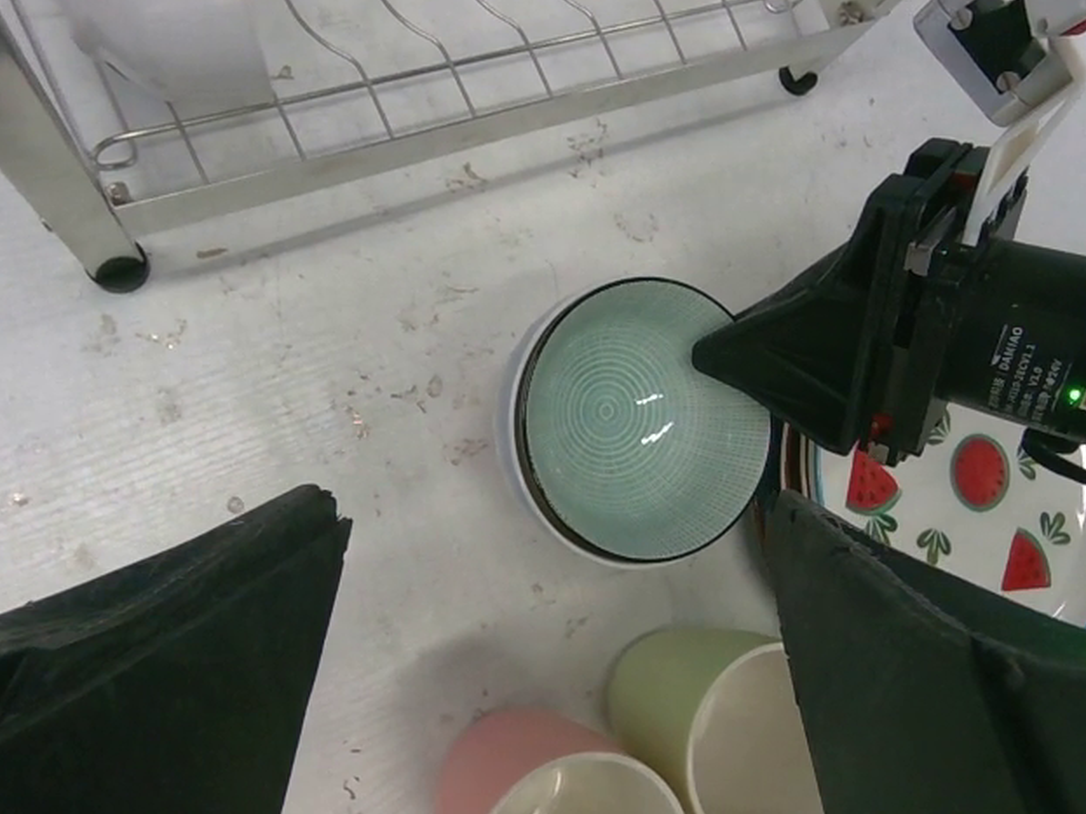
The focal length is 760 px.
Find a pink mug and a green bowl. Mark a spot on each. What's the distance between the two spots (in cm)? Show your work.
Pink mug: pixel (534, 767), depth ~ 24.8 cm
Green bowl: pixel (642, 440), depth ~ 32.9 cm
Difference in the image plane ~ 11.4 cm
Depth difference = 32.9 - 24.8 = 8.1 cm
Distance = sqrt(difference in the image plane**2 + depth difference**2) = sqrt(11.4**2 + 8.1**2) = 14.0 cm
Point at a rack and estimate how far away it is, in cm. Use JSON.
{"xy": [407, 84], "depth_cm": 36.6}
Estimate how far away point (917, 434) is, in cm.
25.0
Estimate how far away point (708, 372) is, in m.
0.319
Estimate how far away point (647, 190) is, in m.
0.406
